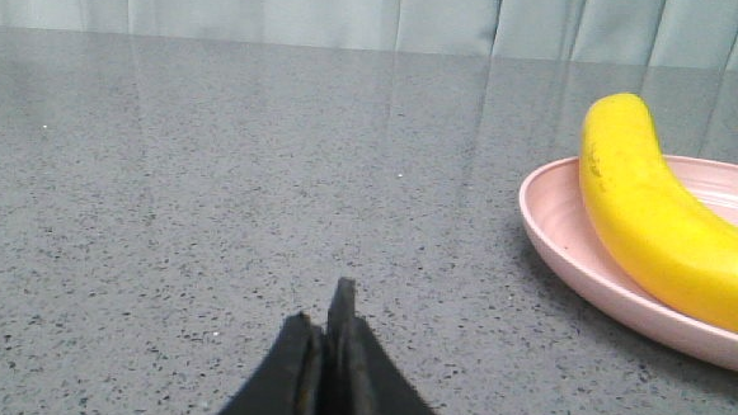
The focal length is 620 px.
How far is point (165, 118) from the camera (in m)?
0.469
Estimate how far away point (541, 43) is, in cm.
74.2
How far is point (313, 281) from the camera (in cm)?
27.7
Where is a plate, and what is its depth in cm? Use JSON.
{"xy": [629, 305], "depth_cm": 23.5}
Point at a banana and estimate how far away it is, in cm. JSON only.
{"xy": [659, 234], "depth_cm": 26.0}
